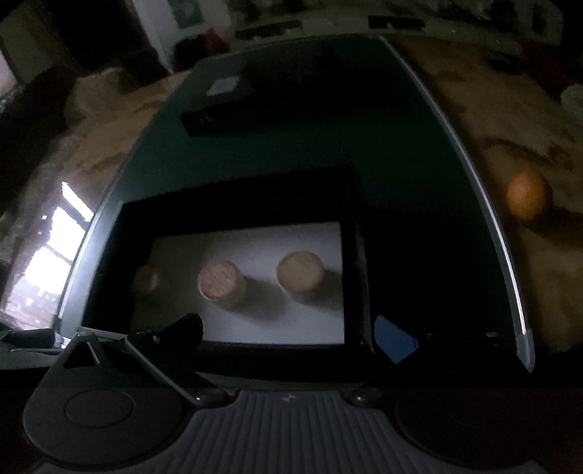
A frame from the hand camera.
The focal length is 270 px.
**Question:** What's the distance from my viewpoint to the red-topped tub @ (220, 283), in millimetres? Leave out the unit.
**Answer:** 234

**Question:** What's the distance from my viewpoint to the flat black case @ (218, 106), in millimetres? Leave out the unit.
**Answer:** 370

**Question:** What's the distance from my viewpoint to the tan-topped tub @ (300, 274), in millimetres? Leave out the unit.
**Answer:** 223

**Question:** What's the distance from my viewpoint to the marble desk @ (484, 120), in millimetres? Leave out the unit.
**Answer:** 345

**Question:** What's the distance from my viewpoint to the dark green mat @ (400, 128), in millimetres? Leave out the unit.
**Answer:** 338

